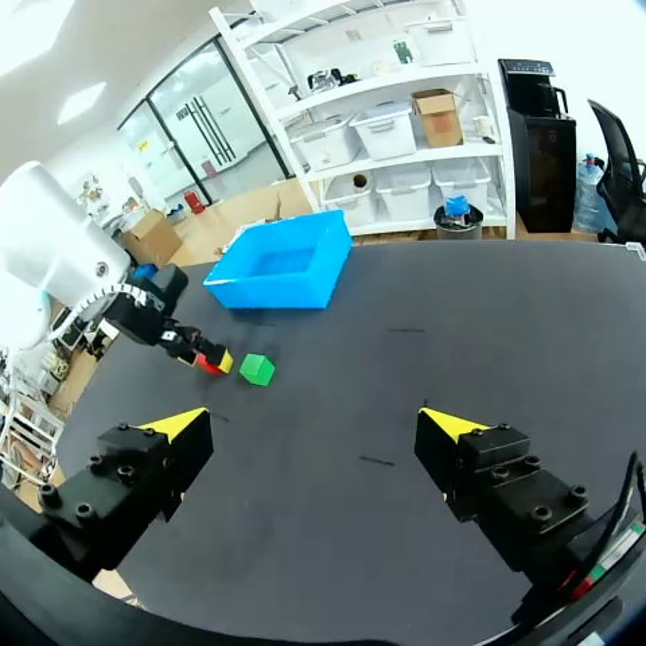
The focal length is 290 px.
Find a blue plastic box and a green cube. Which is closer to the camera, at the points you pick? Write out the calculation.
Blue plastic box: at (283, 263), depth ≈ 54.4 cm
Green cube: at (256, 369), depth ≈ 34.9 cm
Compare the depths: 34.9 < 54.4
Answer: green cube
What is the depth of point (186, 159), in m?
3.474
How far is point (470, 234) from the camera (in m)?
1.181
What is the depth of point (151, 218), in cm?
296.6
